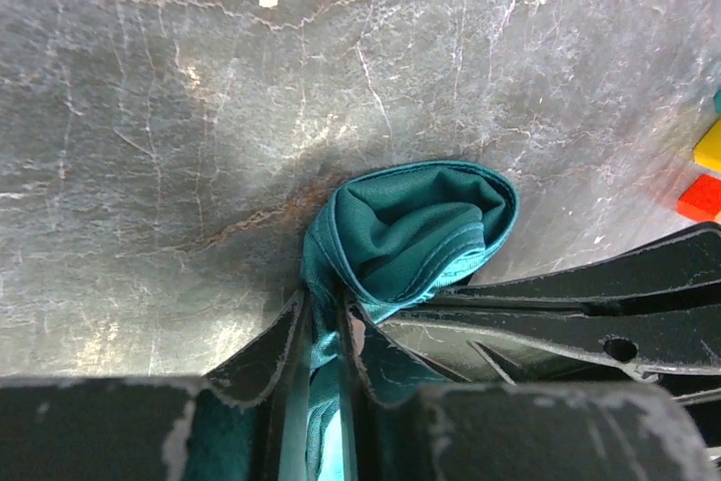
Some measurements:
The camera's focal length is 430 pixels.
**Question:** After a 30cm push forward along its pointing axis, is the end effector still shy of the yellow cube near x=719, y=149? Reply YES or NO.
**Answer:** NO

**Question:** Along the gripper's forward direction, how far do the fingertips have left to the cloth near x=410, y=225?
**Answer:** 0.009m

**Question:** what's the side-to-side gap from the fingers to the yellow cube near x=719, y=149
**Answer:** Right: 0.245m

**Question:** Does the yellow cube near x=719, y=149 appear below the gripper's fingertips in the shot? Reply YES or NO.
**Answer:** NO

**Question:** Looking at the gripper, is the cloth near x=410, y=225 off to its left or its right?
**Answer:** Right

